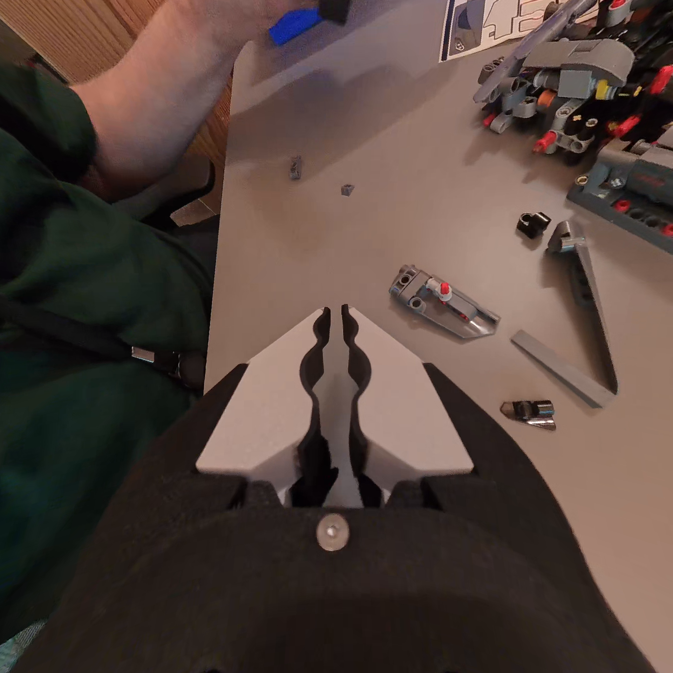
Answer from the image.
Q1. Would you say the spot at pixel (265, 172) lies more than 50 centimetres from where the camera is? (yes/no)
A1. no

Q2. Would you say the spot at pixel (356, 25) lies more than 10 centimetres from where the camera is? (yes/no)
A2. yes

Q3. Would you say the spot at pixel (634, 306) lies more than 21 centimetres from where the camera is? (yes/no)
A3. no

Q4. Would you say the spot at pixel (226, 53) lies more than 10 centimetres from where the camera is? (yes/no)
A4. yes

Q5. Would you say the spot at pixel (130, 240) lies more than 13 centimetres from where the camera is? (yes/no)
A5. yes

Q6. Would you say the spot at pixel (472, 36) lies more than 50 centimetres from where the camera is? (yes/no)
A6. no

